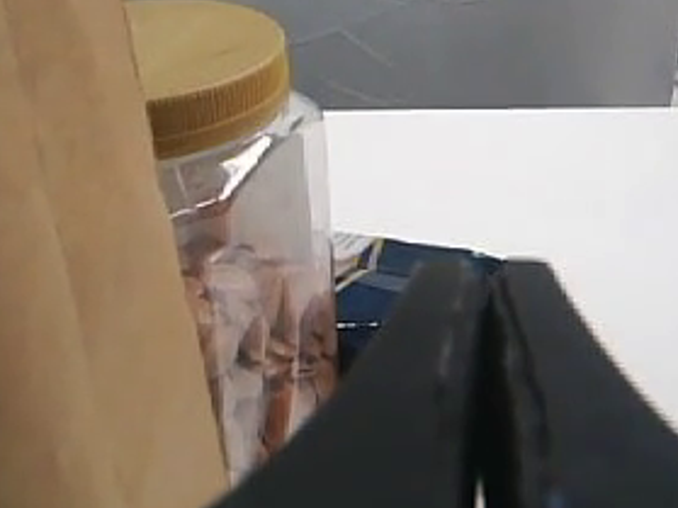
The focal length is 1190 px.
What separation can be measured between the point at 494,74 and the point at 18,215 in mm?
679

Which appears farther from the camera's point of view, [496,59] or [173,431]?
[496,59]

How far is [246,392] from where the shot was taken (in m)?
0.37

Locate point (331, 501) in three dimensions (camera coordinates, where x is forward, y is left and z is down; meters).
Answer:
(0.075, 0.000, 0.015)

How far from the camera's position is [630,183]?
594mm

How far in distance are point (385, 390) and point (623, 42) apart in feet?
2.46

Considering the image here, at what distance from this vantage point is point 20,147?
0.17m

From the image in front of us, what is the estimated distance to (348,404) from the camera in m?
0.09

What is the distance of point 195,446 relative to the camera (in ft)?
0.88

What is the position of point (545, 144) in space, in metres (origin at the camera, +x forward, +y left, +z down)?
(0.637, -0.111, -0.058)

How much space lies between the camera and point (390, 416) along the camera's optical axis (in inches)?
3.43

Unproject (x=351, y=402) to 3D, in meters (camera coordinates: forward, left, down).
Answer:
(0.090, -0.001, 0.011)

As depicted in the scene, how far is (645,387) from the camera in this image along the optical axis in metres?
0.46

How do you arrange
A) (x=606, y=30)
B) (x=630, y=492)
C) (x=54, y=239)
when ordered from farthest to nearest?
(x=606, y=30)
(x=54, y=239)
(x=630, y=492)

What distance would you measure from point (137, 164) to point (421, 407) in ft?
0.48

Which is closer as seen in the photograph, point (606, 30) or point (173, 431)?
point (173, 431)

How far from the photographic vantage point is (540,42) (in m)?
0.81

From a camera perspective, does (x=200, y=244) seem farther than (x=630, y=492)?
Yes

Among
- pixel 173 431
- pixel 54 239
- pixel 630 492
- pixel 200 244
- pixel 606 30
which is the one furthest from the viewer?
pixel 606 30

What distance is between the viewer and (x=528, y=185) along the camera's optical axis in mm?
599

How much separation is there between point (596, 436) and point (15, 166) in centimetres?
11.1

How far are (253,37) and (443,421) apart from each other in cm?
30.7
